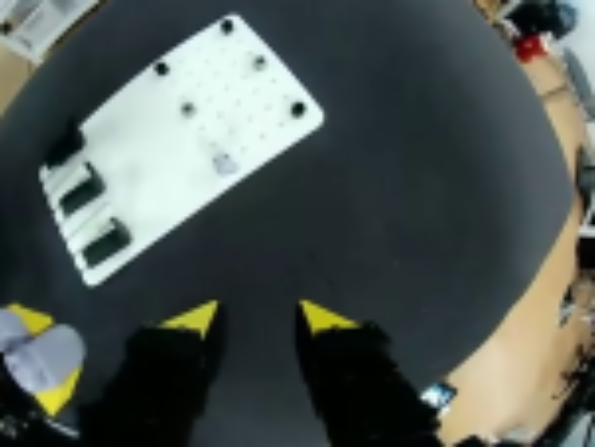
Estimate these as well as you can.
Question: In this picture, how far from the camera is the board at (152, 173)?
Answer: Approximately 21.6 centimeters.

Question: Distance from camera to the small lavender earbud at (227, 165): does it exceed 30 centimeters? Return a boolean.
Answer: False

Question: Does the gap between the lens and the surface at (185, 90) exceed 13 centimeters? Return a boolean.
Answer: True

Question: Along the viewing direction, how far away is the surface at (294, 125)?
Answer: 22.5 centimeters or so.

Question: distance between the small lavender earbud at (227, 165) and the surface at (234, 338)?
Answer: Just about 16.0 centimeters.

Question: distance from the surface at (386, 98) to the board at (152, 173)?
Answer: Close to 23.8 centimeters.

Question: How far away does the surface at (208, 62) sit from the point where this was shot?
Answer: Its depth is about 21.4 centimeters.

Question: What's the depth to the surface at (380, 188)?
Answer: Around 23.8 centimeters.

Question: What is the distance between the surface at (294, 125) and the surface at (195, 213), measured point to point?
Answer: Best guess: 11.9 centimeters.

